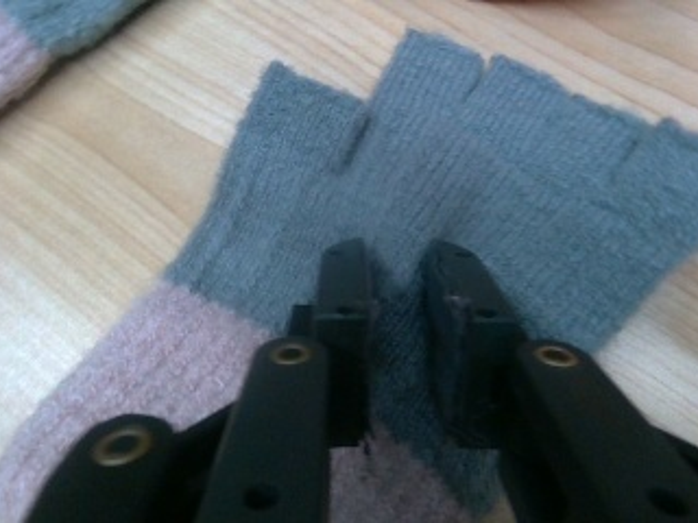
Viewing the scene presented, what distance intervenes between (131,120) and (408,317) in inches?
3.95

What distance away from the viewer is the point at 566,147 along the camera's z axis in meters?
0.11

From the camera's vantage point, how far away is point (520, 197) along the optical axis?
10.3 centimetres

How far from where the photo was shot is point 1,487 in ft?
0.34

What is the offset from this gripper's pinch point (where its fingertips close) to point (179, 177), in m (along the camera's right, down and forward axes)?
(-0.055, -0.030, 0.019)

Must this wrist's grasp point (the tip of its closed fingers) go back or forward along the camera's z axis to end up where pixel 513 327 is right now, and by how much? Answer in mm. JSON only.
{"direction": "back", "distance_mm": 39}

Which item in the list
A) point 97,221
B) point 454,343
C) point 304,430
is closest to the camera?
point 304,430

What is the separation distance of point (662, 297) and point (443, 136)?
0.219 feet

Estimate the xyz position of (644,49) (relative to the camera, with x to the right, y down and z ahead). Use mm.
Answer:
(90, -65, 143)

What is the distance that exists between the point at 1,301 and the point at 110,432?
8.6 cm

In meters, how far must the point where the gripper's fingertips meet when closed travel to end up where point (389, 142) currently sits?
0.04

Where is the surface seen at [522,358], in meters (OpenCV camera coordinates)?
(0.025, 0.014, 0.068)

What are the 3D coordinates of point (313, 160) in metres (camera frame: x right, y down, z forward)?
(-0.008, -0.024, 0.111)

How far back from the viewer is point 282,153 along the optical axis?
0.11m

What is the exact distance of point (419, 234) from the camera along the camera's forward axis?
10.3 cm

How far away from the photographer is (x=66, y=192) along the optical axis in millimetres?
130

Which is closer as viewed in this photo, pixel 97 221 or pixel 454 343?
pixel 454 343

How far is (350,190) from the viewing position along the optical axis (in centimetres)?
10.8

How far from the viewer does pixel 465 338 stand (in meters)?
0.07

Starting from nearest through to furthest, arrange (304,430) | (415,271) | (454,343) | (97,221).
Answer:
(304,430) → (454,343) → (415,271) → (97,221)

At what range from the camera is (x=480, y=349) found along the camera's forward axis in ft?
0.24

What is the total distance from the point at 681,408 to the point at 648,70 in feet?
0.32

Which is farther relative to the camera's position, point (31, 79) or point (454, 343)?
point (31, 79)

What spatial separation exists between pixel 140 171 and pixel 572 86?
0.13m

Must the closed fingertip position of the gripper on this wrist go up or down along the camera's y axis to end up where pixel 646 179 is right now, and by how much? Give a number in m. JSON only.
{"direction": "up", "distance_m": 0.024}

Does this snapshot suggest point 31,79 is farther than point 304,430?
Yes

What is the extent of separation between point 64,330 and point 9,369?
0.01 meters
